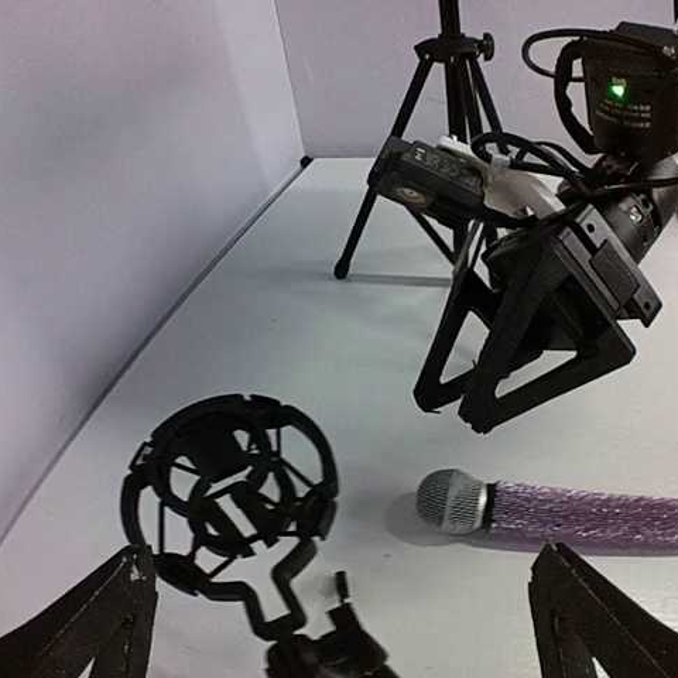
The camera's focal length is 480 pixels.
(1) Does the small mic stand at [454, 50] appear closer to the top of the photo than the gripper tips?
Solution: Yes.
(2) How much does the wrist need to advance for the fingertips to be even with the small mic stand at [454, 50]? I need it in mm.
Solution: It's 400 mm.
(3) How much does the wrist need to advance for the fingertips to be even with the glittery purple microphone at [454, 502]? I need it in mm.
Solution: It's 183 mm.
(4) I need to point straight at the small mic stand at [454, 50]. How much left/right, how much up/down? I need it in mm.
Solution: 99 mm to the right and 158 mm up in the end effector's frame.
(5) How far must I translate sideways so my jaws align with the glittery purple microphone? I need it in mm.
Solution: It's 78 mm to the right.
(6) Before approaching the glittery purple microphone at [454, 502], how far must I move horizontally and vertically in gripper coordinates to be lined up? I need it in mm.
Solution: To center the glittery purple microphone at [454, 502] on the tool axis, the gripper moves 78 mm to the right and 165 mm down.
